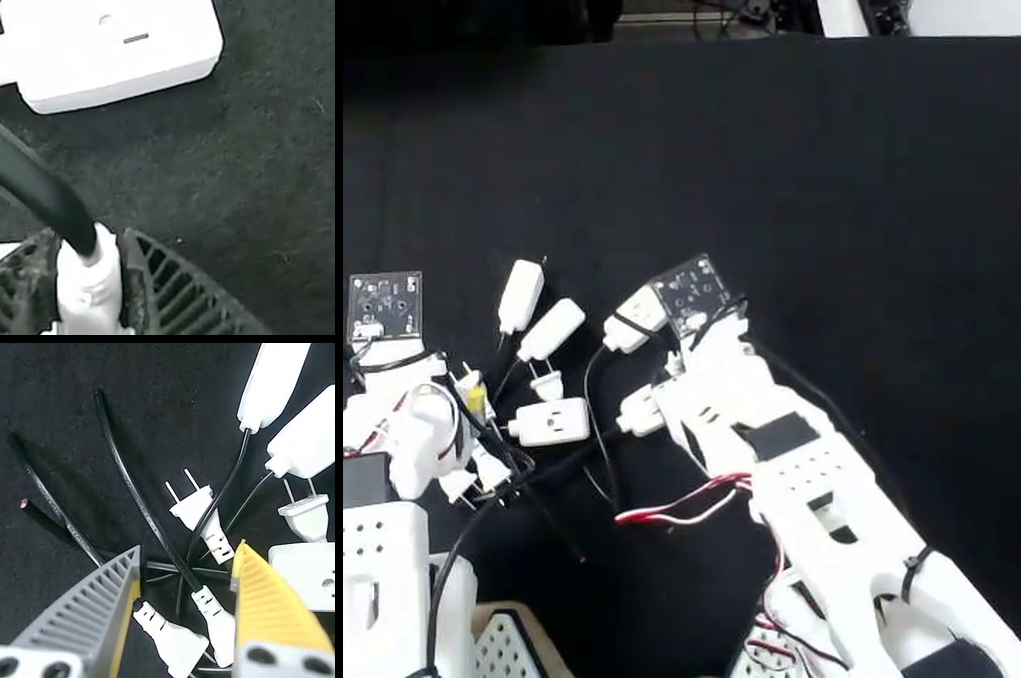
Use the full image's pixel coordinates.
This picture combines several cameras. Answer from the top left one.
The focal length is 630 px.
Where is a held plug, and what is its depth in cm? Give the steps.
Location: (84, 314)
Edge pixels: (58, 299), (122, 288)
Apparent size = √((122 − 58)² + (299 − 288)²) = 65 px
True size ≈ 1.2 cm
Distance = focal length × true size / apparent size = 630 × 1.2 / 65 = 11.6 cm
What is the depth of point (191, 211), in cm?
15.7
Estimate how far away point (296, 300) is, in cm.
15.3
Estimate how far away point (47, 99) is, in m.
0.148
